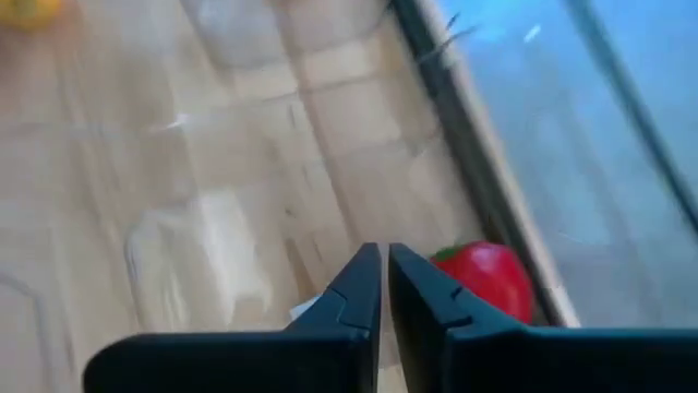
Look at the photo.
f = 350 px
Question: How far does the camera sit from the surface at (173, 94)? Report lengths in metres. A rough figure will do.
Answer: Around 0.25m.

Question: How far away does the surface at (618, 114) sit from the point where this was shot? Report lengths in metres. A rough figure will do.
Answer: Estimated at 0.32m.

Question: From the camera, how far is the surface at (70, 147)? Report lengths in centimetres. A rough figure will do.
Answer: About 23cm.

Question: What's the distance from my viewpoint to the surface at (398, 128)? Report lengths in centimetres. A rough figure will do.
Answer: Roughly 27cm from the viewpoint.

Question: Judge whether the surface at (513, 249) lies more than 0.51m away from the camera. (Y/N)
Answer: N.

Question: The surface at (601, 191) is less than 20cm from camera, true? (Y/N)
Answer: N.

